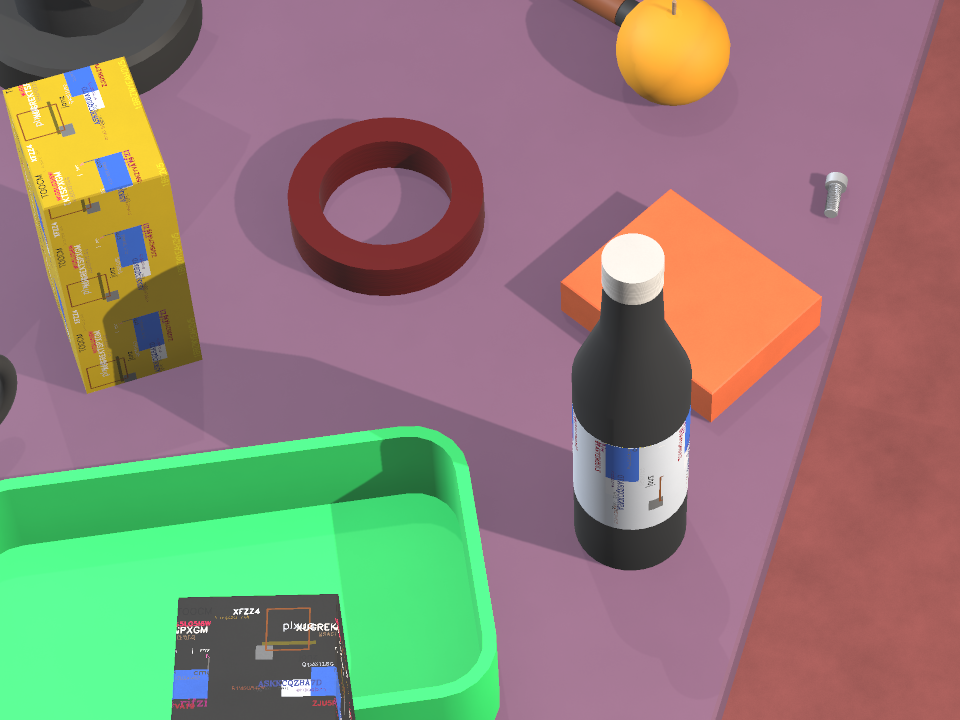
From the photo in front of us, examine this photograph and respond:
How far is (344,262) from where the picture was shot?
172.1cm

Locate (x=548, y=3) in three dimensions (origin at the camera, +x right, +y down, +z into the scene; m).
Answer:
(0.042, -0.216, 1.862)

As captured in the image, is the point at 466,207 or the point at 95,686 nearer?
the point at 95,686

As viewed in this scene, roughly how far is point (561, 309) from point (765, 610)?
0.803m

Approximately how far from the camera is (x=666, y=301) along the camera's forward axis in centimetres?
169.2

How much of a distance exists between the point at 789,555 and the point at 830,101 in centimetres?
76.0

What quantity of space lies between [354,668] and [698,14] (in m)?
0.446

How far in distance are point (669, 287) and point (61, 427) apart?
0.344m

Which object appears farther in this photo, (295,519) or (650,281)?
(295,519)

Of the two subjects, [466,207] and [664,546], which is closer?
[664,546]

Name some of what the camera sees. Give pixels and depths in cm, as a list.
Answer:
- box (105,223): 159.5 cm

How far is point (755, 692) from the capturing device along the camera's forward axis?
2427mm

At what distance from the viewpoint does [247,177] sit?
1.790 m

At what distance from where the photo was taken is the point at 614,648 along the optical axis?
5.236ft

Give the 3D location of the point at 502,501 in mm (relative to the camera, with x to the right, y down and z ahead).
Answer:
(12, 76, 1652)

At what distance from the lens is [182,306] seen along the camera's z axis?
167.0cm

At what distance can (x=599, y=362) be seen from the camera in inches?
59.10

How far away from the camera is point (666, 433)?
1529 mm
